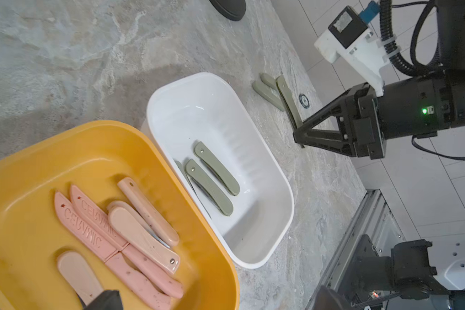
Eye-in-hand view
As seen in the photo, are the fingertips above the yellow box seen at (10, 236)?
No.
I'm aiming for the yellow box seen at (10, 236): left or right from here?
Left.
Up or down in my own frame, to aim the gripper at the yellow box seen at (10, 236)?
Down.
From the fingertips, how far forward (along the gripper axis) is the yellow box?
Roughly 9.8cm.
